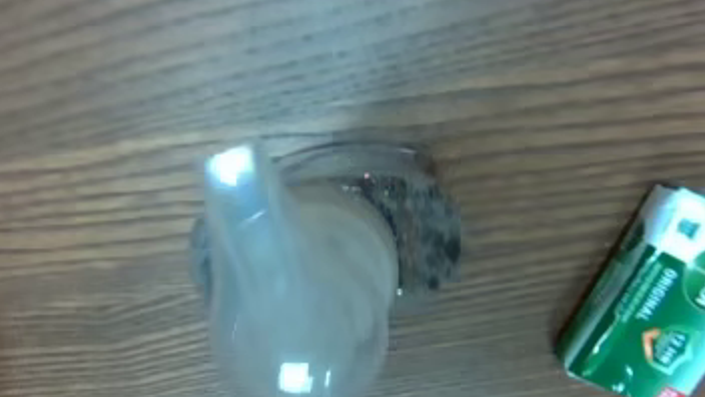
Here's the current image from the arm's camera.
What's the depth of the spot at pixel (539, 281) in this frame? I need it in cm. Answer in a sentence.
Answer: The distance from the camera to the spot at pixel (539, 281) is 29.2 cm.
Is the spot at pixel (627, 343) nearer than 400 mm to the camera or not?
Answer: yes
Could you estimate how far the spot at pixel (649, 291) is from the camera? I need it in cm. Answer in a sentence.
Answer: In camera coordinates, the spot at pixel (649, 291) has a depth of 26.3 cm.
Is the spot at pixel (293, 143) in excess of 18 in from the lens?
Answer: no
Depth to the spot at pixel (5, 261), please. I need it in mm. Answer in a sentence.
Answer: From the lens, the spot at pixel (5, 261) is about 298 mm away.
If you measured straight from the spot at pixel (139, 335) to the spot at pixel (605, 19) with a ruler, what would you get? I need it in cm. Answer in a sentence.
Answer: The direct distance between the spot at pixel (139, 335) and the spot at pixel (605, 19) works out to 24.7 cm.
